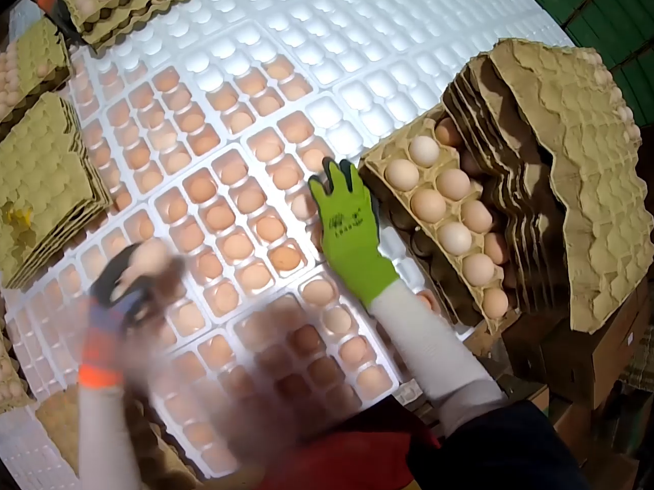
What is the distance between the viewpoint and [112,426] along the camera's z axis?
0.24 meters

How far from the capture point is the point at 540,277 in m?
0.29

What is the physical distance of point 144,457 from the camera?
0.36m

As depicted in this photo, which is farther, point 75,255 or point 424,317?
point 75,255

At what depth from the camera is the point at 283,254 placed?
1.596ft

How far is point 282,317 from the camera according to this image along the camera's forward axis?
48.5 centimetres

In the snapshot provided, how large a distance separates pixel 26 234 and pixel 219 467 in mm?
531

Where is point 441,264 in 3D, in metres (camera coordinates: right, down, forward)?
(0.164, 0.027, 0.422)

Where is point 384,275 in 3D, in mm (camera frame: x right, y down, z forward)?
(74, 39, 390)

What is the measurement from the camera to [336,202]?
1.294 ft

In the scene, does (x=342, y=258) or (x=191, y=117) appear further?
(x=191, y=117)

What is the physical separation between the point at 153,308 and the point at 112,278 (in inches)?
6.32

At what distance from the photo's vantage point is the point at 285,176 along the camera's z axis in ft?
1.66

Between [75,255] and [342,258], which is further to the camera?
[75,255]

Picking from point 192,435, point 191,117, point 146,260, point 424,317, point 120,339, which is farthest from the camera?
point 191,117

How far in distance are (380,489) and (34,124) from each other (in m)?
0.75

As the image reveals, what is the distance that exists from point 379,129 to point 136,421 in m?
0.63

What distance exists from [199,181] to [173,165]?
64mm

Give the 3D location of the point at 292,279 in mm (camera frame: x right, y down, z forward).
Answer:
(-51, 52, 460)

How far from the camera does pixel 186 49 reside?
483 millimetres

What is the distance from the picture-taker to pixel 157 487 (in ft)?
1.19

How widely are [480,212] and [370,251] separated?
0.15 m

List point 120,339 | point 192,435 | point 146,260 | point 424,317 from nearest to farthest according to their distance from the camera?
point 120,339, point 146,260, point 424,317, point 192,435
